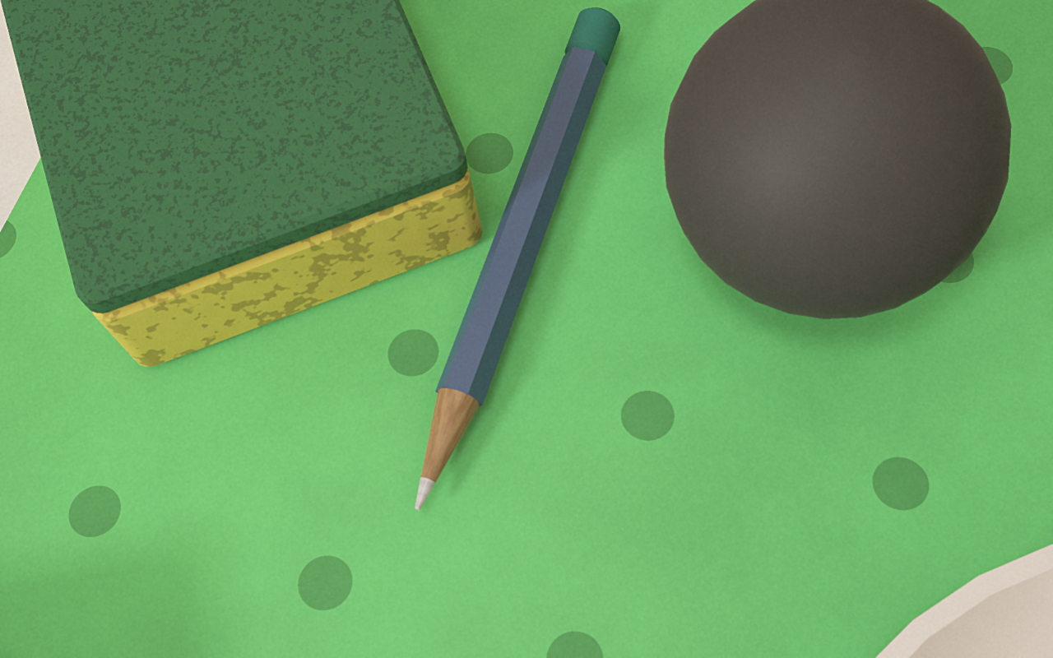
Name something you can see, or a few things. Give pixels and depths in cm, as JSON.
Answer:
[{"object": "pencil", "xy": [517, 239], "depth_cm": 23.5}]

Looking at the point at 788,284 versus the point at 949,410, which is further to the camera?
the point at 949,410

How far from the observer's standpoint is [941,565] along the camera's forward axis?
21.2 centimetres

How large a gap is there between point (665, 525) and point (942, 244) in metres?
0.066

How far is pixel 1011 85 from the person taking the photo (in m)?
0.250

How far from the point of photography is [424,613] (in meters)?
0.215

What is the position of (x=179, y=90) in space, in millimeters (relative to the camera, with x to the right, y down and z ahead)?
(-62, -43, 228)

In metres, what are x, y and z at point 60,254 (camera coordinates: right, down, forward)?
(-0.092, -0.015, 0.251)

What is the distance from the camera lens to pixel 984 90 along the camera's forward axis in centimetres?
19.3

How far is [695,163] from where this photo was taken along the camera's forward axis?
0.660 ft

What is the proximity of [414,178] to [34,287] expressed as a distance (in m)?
0.085

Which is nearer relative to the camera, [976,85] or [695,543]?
[976,85]

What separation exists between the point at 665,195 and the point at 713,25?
0.137 feet

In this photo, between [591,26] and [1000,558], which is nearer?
[1000,558]

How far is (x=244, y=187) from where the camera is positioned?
0.715 feet

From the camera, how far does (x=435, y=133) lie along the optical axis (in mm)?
220

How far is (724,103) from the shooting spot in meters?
0.196
